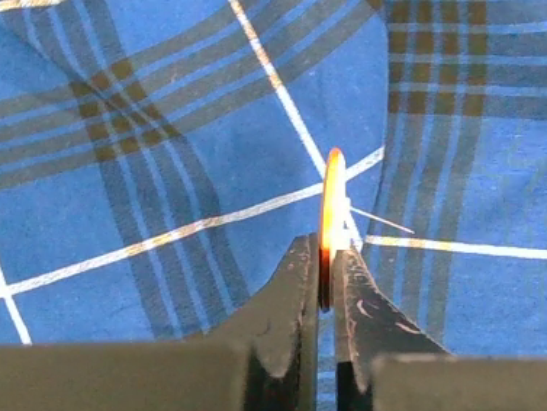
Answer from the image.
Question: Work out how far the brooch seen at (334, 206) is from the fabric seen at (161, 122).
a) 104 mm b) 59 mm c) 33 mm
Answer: a

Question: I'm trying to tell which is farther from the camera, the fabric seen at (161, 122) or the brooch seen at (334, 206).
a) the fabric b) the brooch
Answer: a

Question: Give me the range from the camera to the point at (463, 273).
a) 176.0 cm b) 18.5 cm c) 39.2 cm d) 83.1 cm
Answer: b

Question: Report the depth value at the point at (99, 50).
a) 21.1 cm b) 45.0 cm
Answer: a

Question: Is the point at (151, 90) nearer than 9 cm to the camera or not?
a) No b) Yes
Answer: a

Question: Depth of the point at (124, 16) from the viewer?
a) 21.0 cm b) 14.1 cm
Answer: a

